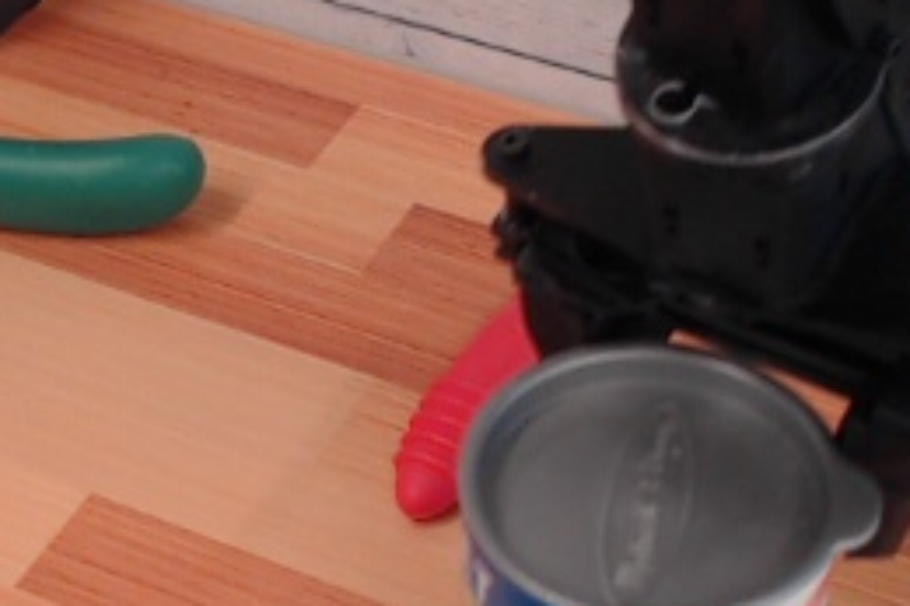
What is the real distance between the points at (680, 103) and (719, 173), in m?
0.012
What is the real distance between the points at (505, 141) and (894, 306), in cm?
7.5
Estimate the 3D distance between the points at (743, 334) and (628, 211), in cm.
3.1
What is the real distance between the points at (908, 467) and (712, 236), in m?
0.054
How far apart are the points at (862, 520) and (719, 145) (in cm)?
10.0
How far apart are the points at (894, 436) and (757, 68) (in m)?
0.081
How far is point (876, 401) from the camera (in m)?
0.355
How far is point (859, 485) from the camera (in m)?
0.371
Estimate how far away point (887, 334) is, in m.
0.341
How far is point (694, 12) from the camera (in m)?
0.301
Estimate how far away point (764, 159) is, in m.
0.309
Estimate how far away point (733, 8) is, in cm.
29.3
